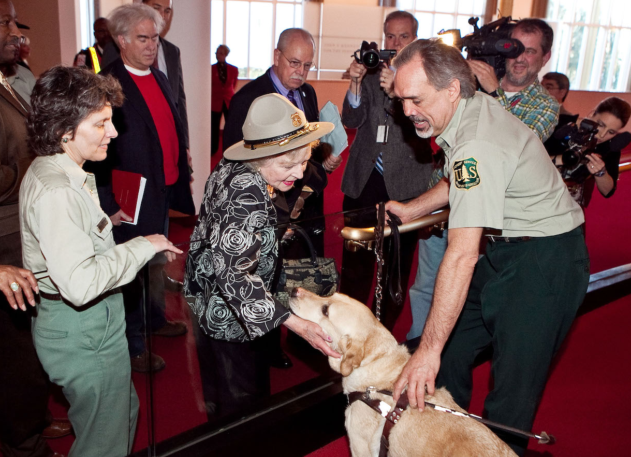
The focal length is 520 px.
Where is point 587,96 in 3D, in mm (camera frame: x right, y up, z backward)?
(9049, 4394, -17196)

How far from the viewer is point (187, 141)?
4.31 meters

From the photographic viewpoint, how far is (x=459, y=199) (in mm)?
1819

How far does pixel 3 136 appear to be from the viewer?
7.18 feet

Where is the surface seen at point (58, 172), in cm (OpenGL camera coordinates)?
(-82, 18, -163)

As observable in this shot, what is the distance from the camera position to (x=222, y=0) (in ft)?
45.8

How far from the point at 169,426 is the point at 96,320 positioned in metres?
0.67

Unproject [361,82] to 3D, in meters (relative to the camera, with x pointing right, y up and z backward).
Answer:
(0.31, 1.00, -3.53)

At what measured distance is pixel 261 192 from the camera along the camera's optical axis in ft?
6.13

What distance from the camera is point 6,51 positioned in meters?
2.42

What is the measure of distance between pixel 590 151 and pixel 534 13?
49.5ft

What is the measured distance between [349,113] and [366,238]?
4.06ft

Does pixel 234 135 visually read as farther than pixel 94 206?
Yes

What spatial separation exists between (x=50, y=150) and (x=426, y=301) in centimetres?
226

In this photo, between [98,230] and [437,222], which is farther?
[437,222]

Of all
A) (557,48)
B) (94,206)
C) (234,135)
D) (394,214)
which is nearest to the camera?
(94,206)

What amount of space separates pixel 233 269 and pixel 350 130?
489 inches

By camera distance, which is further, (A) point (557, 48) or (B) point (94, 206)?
(A) point (557, 48)

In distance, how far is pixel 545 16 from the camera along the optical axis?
16.7m

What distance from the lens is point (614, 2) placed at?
17.7m

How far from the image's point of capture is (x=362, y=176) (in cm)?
354

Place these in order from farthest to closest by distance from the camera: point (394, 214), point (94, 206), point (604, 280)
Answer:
point (604, 280), point (394, 214), point (94, 206)

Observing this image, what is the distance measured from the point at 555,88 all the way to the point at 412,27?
3.52 meters
